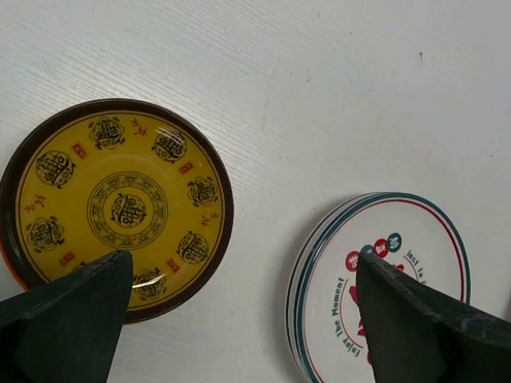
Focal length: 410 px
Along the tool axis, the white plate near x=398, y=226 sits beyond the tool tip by 5.8 inches.
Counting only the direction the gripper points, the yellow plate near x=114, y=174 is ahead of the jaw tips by 4.5 inches.
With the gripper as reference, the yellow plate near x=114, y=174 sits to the left.
